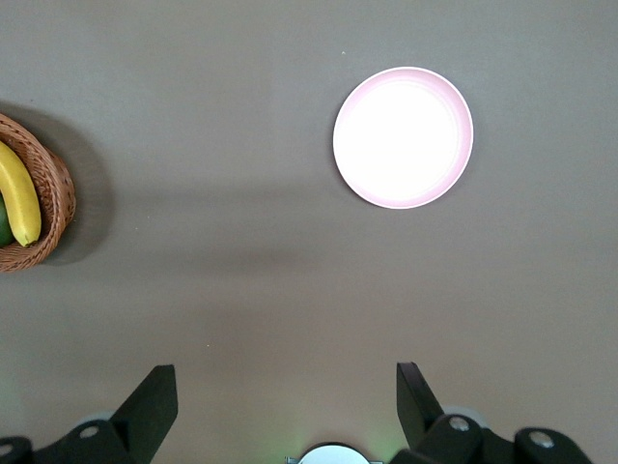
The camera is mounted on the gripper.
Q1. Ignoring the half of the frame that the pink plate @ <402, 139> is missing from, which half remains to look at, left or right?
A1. right

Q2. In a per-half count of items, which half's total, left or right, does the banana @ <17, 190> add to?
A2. left

